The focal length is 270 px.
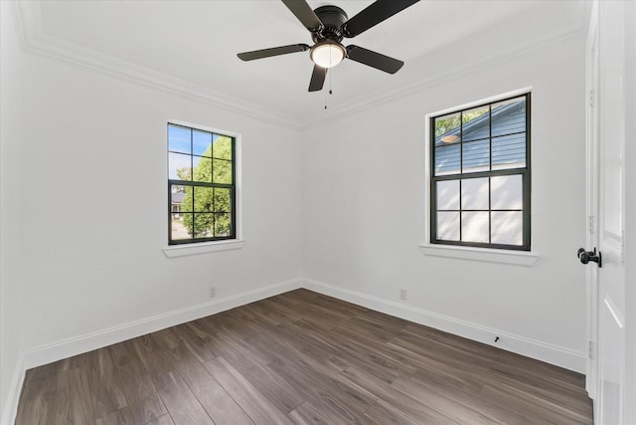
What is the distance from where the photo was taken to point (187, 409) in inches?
67.0

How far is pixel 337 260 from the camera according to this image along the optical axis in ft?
12.4

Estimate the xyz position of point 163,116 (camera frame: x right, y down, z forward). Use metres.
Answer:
(-1.65, -1.02, 2.85)

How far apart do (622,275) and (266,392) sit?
1.97 m

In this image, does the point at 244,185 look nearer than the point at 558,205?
No

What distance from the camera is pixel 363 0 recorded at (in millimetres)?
1783

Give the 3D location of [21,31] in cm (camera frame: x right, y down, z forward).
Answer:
(-213, -130, 192)

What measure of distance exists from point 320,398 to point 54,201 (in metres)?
2.63

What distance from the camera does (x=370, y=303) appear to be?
335 cm

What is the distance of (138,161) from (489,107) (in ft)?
11.4

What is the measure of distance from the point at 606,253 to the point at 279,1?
229 cm

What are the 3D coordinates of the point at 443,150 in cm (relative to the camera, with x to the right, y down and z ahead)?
(136, -66, 288)

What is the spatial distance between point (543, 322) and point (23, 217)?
422 cm

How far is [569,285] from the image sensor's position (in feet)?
6.81

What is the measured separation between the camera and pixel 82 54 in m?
2.31

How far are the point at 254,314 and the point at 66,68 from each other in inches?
117

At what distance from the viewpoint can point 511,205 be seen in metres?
2.44

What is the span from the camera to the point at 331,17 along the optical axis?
5.93ft

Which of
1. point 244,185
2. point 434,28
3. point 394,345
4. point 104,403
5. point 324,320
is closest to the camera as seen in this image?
point 104,403

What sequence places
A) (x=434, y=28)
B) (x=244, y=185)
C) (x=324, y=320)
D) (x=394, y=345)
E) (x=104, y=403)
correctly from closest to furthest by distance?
(x=104, y=403)
(x=434, y=28)
(x=394, y=345)
(x=324, y=320)
(x=244, y=185)

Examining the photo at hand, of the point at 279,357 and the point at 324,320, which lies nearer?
the point at 279,357

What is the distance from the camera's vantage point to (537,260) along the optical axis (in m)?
2.21

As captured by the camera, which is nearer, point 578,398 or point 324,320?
point 578,398
